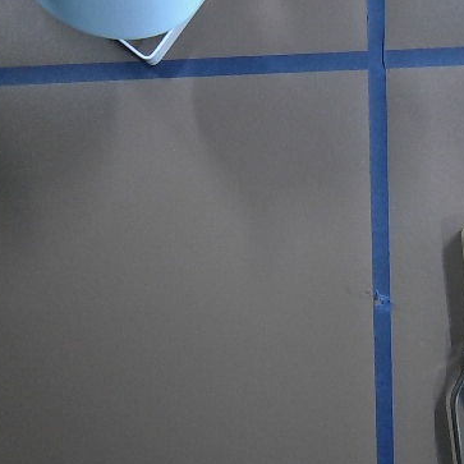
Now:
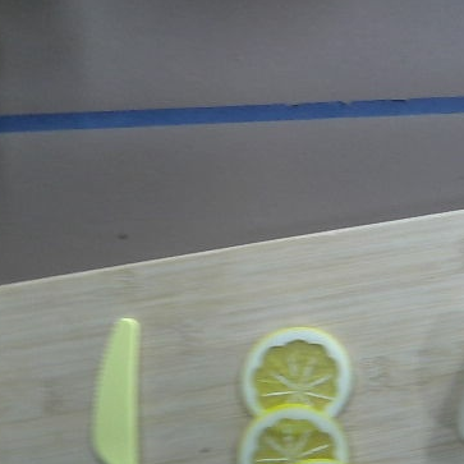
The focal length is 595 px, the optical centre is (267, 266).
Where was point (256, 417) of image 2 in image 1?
out of view
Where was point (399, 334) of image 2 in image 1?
out of view
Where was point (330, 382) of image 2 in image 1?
out of view
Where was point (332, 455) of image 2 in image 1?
out of view
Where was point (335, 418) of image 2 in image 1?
out of view
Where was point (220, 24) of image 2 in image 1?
out of view
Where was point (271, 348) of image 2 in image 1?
out of view
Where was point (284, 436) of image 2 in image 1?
out of view
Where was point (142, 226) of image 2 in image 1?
out of view
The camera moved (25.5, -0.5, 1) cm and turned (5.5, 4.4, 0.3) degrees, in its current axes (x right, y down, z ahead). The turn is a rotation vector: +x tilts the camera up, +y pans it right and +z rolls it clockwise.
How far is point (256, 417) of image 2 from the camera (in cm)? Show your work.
Match in image 1: out of view, so can't triangulate
Depth: about 32.2 cm
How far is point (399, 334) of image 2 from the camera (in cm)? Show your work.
Match in image 1: out of view, so can't triangulate
Depth: about 33.1 cm
